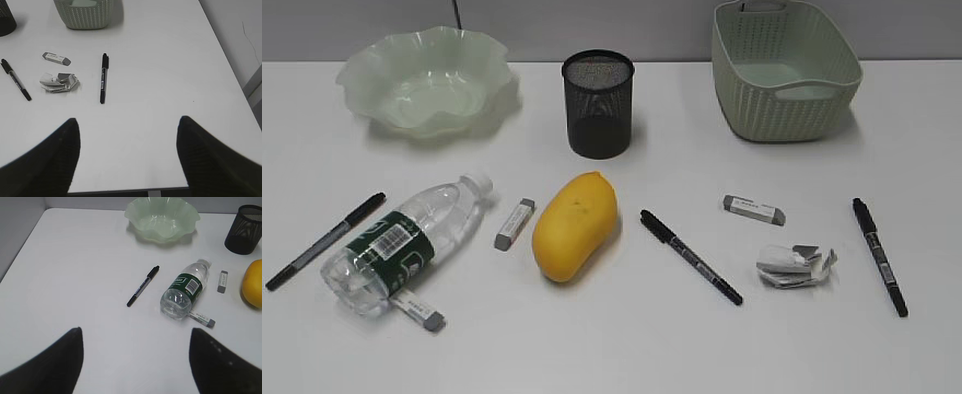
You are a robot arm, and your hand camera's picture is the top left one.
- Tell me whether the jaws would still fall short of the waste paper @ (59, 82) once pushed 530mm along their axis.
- No
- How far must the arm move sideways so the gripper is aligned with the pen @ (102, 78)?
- Something like 52mm left.
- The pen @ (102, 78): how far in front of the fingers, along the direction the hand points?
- Looks like 301mm.
